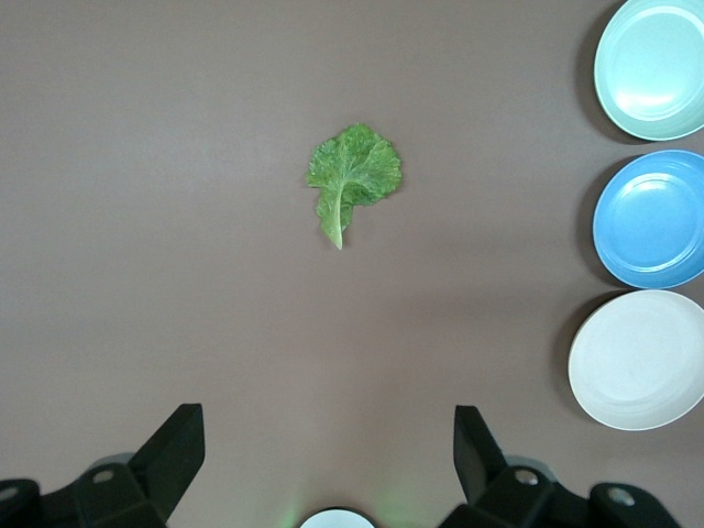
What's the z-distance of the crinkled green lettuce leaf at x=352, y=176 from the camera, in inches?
roughly 23.5 in
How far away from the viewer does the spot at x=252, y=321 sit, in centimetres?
roughly 64.8 cm
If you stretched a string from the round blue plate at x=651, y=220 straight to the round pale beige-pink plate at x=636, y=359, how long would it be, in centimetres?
roughly 21.4 cm
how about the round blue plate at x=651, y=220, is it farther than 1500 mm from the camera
no
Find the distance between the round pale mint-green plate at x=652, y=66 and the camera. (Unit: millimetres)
roughly 573 mm
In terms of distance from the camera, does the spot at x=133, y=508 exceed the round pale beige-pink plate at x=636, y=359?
no
